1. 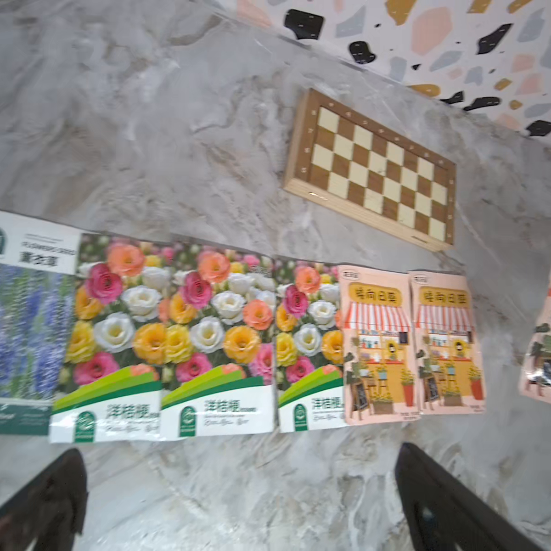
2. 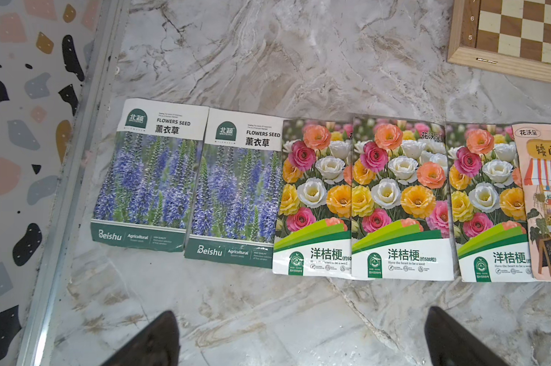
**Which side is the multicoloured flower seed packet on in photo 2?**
Right

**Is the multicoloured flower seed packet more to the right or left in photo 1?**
Left

